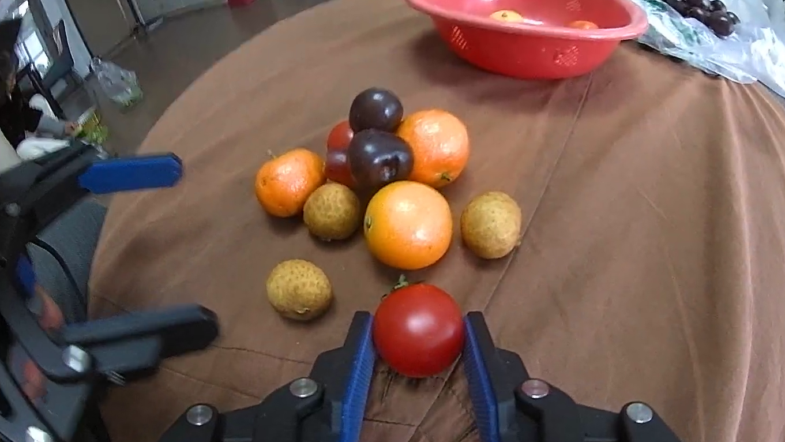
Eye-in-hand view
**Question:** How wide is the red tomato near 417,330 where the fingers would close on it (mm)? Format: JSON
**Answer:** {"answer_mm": 29}

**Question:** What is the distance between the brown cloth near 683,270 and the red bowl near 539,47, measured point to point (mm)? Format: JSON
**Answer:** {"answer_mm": 154}

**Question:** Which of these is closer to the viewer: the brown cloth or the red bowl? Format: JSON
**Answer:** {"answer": "brown cloth"}

